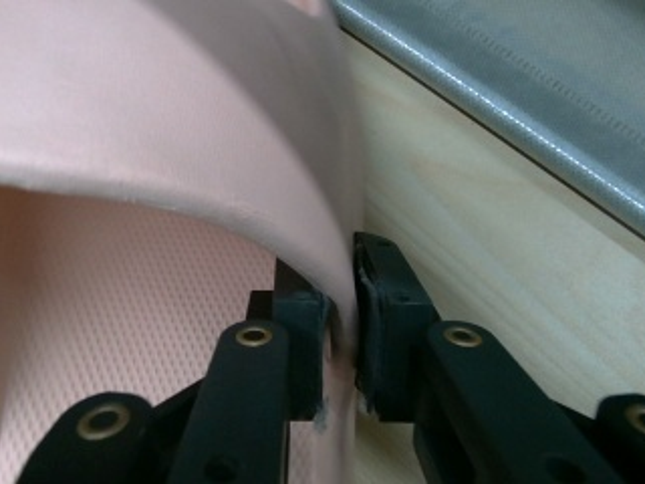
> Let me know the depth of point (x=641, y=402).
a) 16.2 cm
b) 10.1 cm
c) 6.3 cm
c)
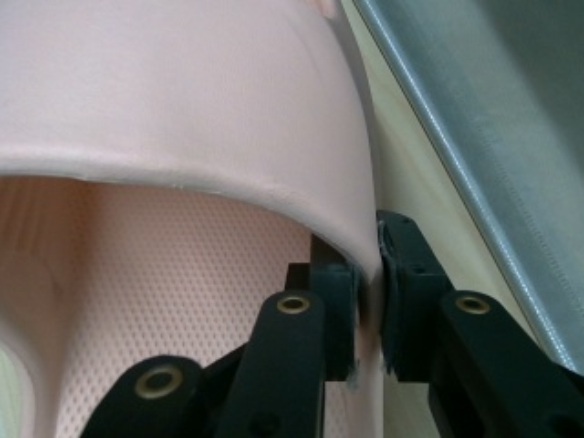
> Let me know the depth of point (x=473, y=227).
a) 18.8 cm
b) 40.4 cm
a)
